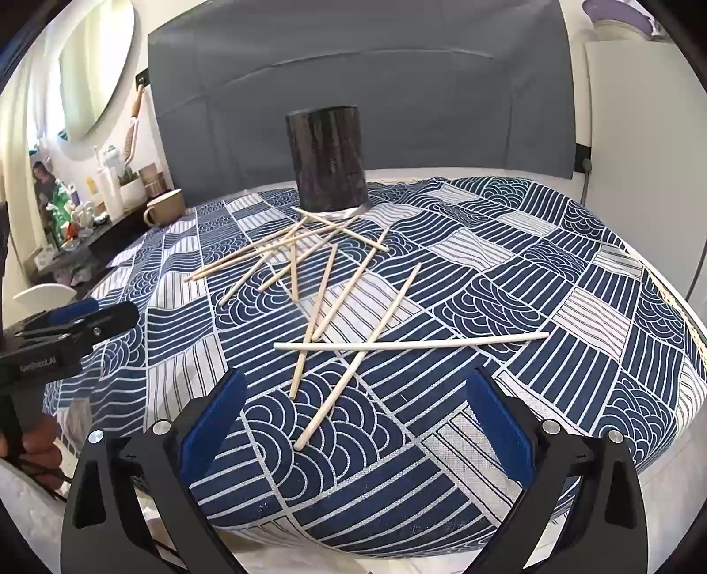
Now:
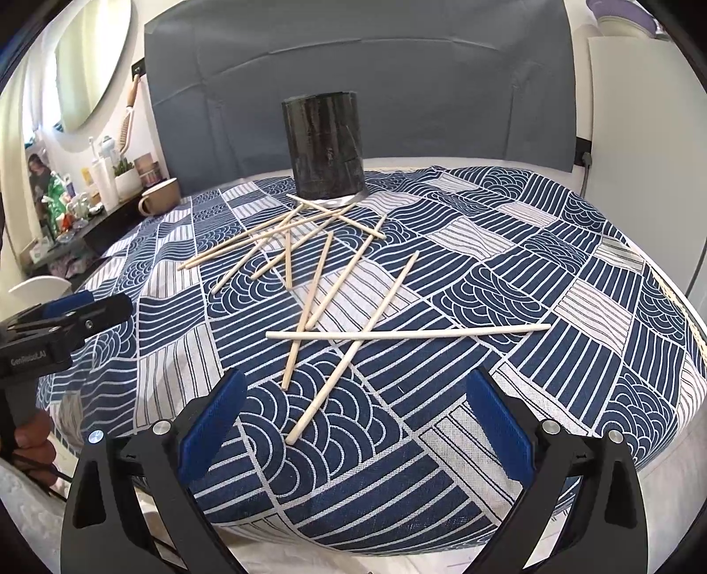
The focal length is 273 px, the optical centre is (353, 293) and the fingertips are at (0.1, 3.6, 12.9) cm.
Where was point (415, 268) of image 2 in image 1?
[417, 280]
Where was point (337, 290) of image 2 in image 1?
[342, 302]
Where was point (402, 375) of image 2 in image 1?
[405, 383]
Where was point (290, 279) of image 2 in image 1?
[296, 291]
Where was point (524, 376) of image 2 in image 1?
[523, 384]
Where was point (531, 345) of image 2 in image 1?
[530, 353]
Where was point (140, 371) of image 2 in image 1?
[149, 380]
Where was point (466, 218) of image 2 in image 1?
[467, 229]
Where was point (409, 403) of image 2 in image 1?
[412, 410]
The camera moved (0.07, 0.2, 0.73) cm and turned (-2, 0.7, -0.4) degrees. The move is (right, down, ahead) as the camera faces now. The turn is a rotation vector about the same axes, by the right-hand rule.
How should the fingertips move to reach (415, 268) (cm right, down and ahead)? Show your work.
Match in image 1: (417, 280)
Lens distortion: small
Without the rotation = (417, 280) rotated by (2, -0.7, 0.4) degrees = (414, 271)
Shift in y = 271 - 268 = 3 px, too small to triangulate
Depth by eye ≈ 23.2 cm
Right of the camera ≈ 5.4 cm
Down from the camera ≈ -2.2 cm
Offset = (right, down, depth) - fingertips = (5.4, -2.2, 23.2) - (0.1, 3.6, 12.9) = (5.3, -5.8, 10.3) cm
Between the fingers? no
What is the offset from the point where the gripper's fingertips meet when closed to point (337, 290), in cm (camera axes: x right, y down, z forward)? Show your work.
Match in image 1: (342, 302)
Lens distortion: small
Without the rotation = (342, 302) rotated by (2, -0.7, 0.4) degrees = (339, 292)
Shift in x = 339 - 337 = 2 px, too small to triangulate
Depth by eye ≈ 21.6 cm
Right of the camera = (x - centre x) * depth / focal length = (337 - 353) * 21.6 / 273 = -1.3 cm
Down from the camera = (y - centre y) * depth / focal length = (290 - 293) * 21.6 / 273 = -0.2 cm
Offset = (right, down, depth) - fingertips = (-1.3, -0.2, 21.6) - (0.1, 3.6, 12.9) = (-1.4, -3.8, 8.7) cm
Between the fingers? no
